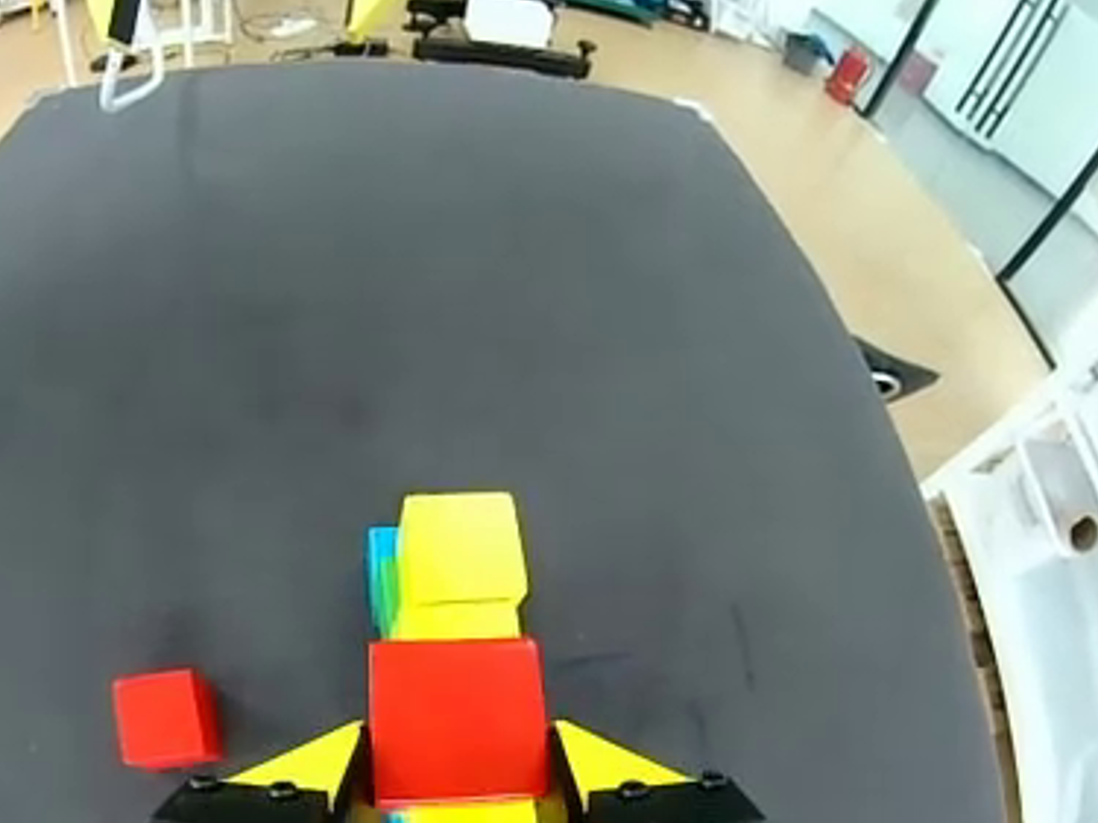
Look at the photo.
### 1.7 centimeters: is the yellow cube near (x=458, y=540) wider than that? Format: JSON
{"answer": true}

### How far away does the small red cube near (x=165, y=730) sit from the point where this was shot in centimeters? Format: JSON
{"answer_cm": 17.6}

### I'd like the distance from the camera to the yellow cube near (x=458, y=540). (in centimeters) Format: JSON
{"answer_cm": 16.1}

